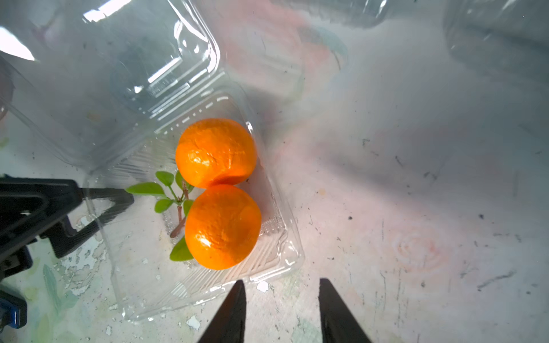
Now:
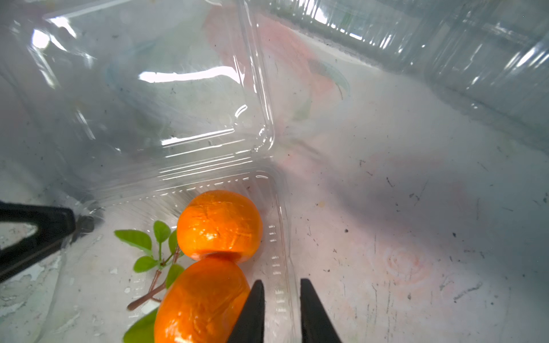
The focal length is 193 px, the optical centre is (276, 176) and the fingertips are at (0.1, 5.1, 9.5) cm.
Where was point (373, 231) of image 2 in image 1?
[380, 217]
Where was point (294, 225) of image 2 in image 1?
[295, 215]
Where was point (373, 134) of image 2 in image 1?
[379, 107]
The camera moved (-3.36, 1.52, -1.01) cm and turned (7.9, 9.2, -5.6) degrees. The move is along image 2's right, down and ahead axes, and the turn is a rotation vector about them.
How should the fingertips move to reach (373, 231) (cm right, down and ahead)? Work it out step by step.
Same point in image 1: (380, 217)
Lens distortion: small
Corrected for the turn = (380, 217) rotated by (-7.9, -9.2, 5.6) degrees = (341, 250)
Parallax in x = 341 − 373 = -32 px
Pixels from centre = 341 − 276 = 65 px
Depth = (focal length × move right − pixels from centre × move ahead) ÷ parallax = (193 × (-3.36) − 65 × (-1.01)) ÷ (-32) = (-648.48 − (-65.65)) ÷ (-32) = -582.83 ÷ (-32) = 18.2 cm
Right of the camera ≈ 9.1 cm
Down from the camera ≈ 4.8 cm
Offset = (right, down, depth) − fingertips = (9.1, 4.8, 18.2) − (0.1, 5.1, 9.5) = (9.0, -0.3, 8.7) cm
Between the fingers? no
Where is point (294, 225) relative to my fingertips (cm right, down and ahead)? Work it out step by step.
Same point in image 1: (295, 215)
Lens distortion: small
Corrected for the turn = (295, 215) rotated by (-7.9, -9.2, 5.6) degrees = (259, 244)
Parallax in x = 259 − 294 = -35 px
Pixels from centre = 259 − 276 = -17 px
Depth = (focal length × move right − pixels from centre × move ahead) ÷ parallax = (193 × (-3.36) − (-17) × (-1.01)) ÷ (-35) = (-648.48 − 17.17) ÷ (-35) = -665.65 ÷ (-35) = 19.0 cm
Right of the camera ≈ 1.8 cm
Down from the camera ≈ 4.5 cm
Offset = (right, down, depth) − fingertips = (1.8, 4.5, 19.0) − (0.1, 5.1, 9.5) = (1.7, -0.6, 9.5) cm
Between the fingers? no
